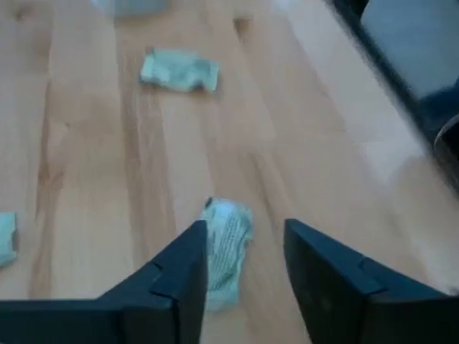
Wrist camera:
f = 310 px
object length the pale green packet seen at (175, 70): 2 inches
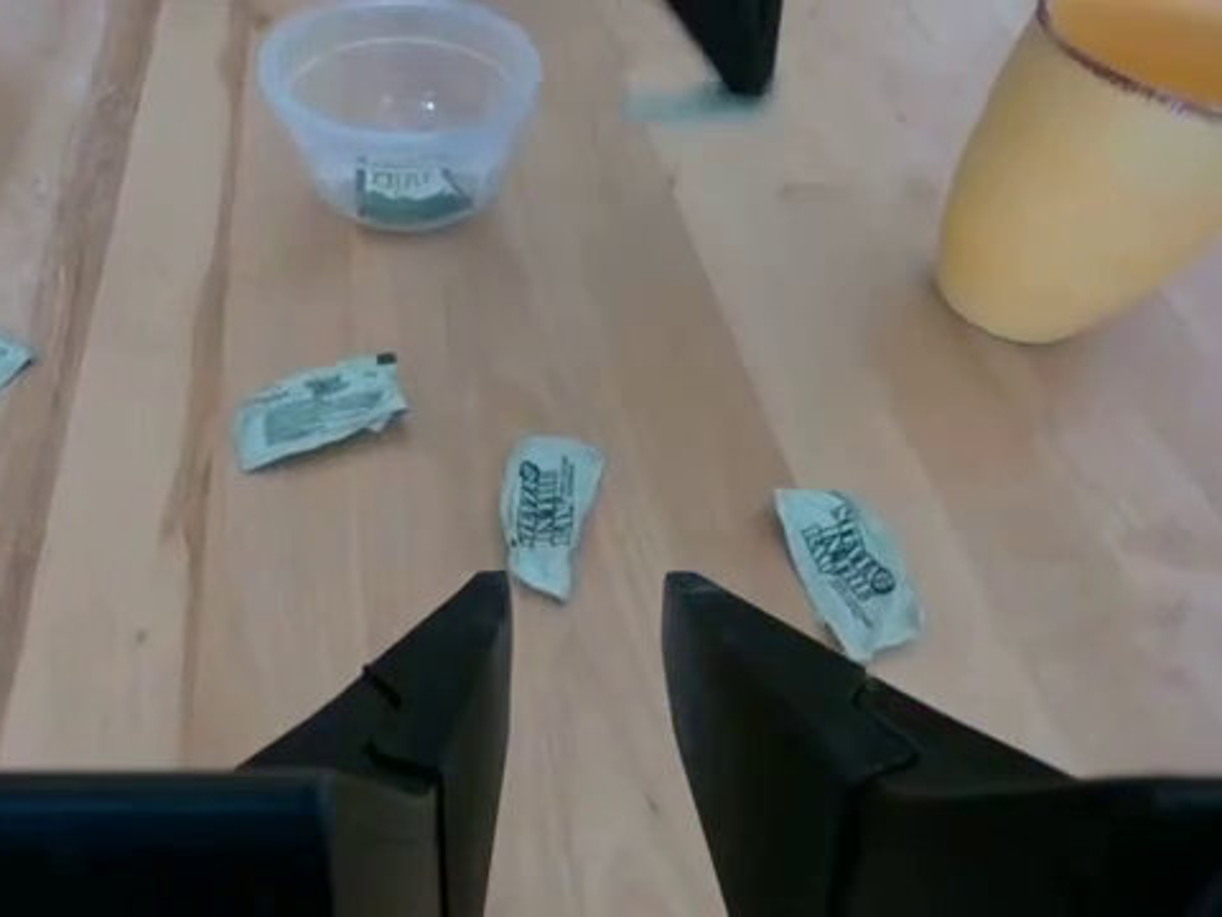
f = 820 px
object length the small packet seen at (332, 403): 2 inches
